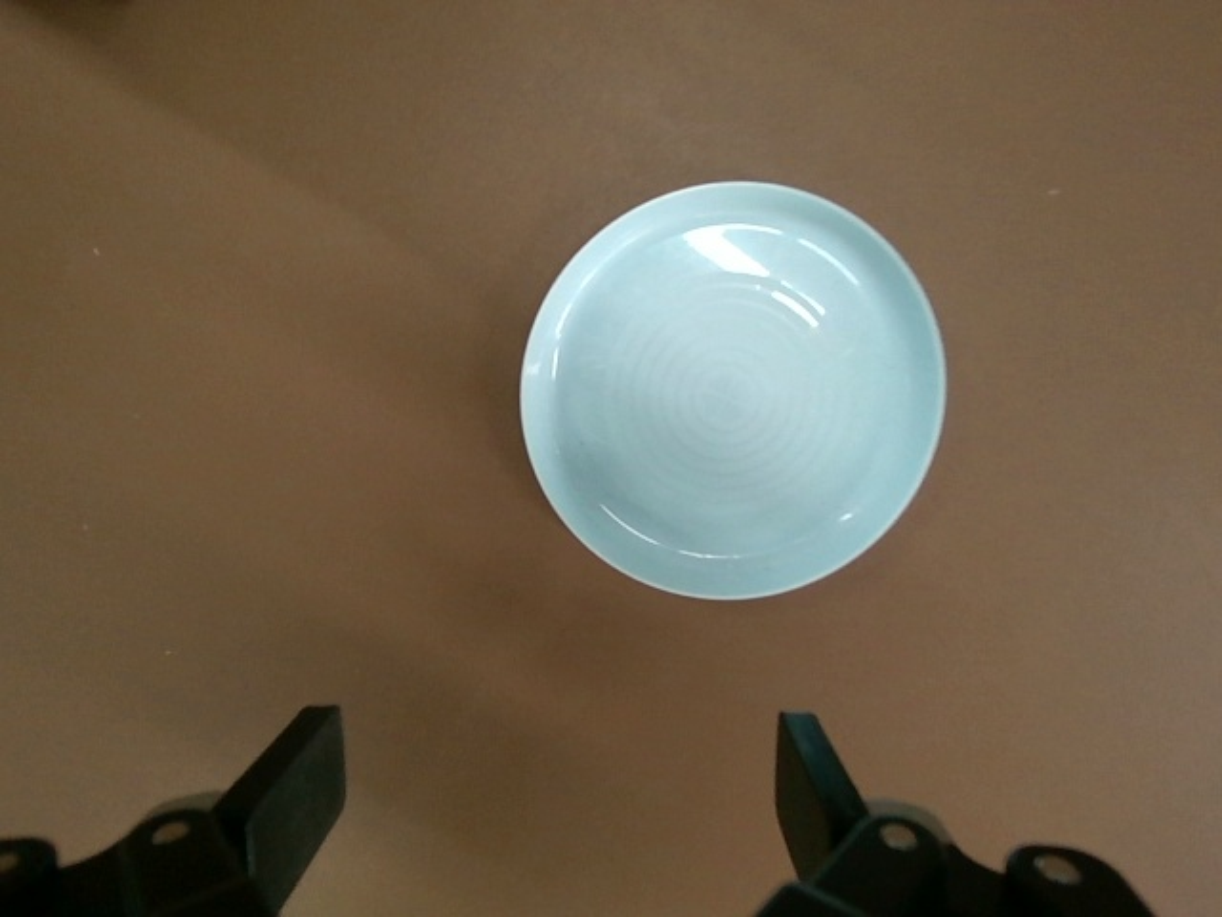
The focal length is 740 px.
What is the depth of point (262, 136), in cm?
31.9
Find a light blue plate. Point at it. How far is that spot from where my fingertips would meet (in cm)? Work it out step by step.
Where the fingertips would meet: pixel (567, 730), depth ≈ 16.4 cm
Light blue plate: pixel (736, 367), depth ≈ 33.1 cm
Ahead = object depth − fingertip depth = 33.1 − 16.4 = 16.7 cm
Right of the fingertips ≈ 6.5 cm
Down from the fingertips ≈ -10.2 cm
Total distance = √(ahead² + right² + down²) = √(16.7² + 6.5² + (-10.2)²) = 20.6 cm
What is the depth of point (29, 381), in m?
0.353
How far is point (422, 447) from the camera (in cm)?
35.2
